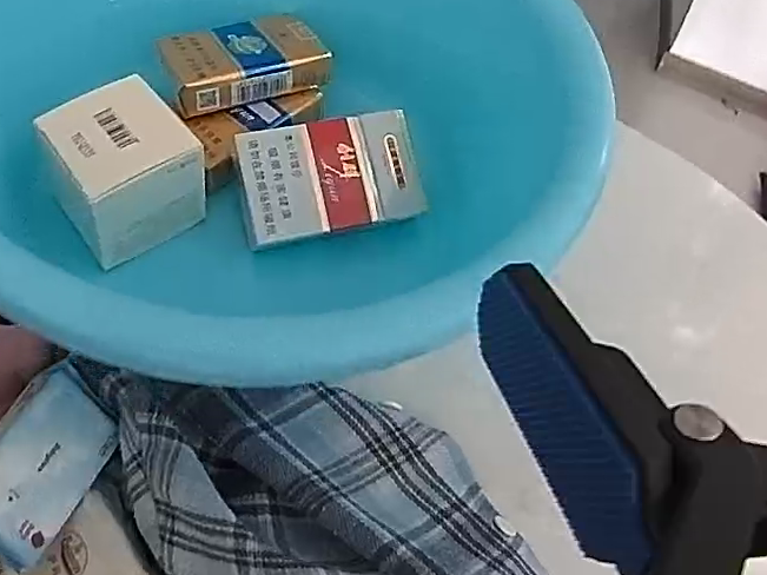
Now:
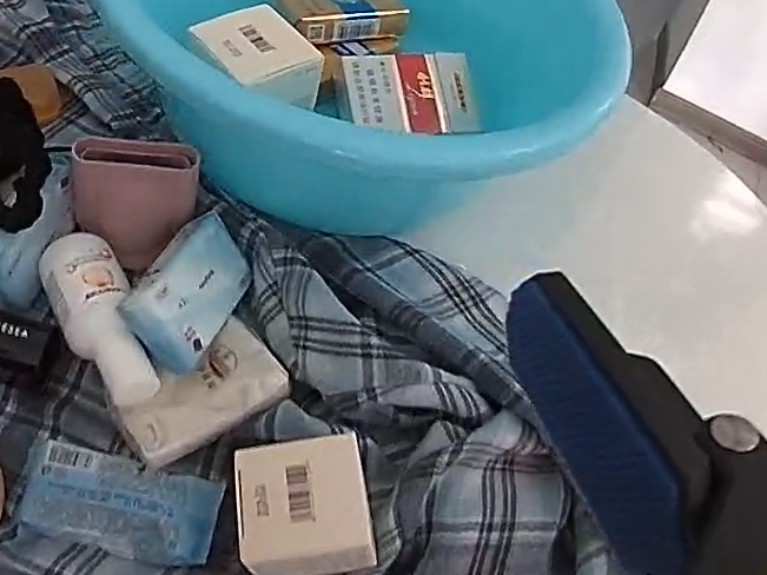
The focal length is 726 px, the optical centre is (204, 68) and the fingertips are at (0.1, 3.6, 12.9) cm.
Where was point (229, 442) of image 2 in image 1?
out of view
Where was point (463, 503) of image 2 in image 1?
out of view
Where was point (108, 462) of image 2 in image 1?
out of view
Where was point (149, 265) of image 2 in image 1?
out of view
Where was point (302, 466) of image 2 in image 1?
out of view
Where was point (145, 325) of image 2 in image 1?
out of view
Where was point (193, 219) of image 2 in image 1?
[43, 371]
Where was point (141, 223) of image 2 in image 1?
out of view
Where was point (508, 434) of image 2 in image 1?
out of view
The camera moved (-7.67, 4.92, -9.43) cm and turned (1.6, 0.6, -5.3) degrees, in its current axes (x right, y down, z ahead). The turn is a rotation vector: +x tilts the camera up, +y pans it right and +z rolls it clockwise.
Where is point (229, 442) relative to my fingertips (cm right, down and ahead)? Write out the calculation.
In image 1: out of view, so can't triangulate
Estimated depth ≈ 30.6 cm
Right of the camera ≈ 1.2 cm
Down from the camera ≈ 17.4 cm
From the fingertips = (right, down, depth) − fingertips = (1.2, 17.4, 30.6) − (0.1, 3.6, 12.9) = (1.1, 13.8, 17.7) cm
Between the fingers? no
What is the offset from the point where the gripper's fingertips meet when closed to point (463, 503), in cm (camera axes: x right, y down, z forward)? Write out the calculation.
In image 1: out of view, so can't triangulate
Estimated depth ≈ 25.9 cm
Right of the camera ≈ 11.3 cm
Down from the camera ≈ 18.9 cm
From the fingertips = (right, down, depth) − fingertips = (11.3, 18.9, 25.9) − (0.1, 3.6, 12.9) = (11.2, 15.3, 13.0) cm
Between the fingers? no
